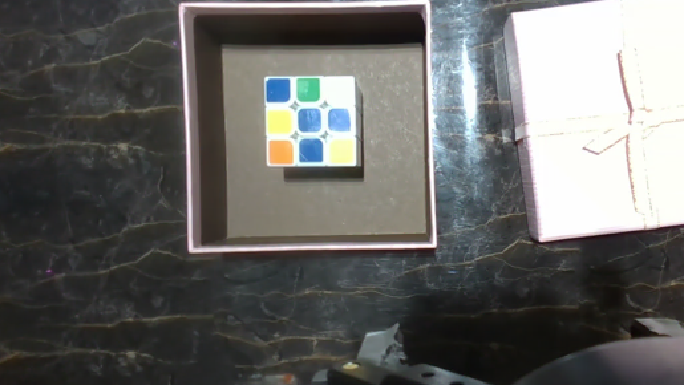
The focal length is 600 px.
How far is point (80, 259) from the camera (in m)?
0.427
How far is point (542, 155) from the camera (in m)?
0.393
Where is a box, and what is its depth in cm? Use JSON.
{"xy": [636, 113], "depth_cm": 38.6}
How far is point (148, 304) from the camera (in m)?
0.427
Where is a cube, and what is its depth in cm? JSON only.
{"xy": [312, 104], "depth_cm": 36.6}
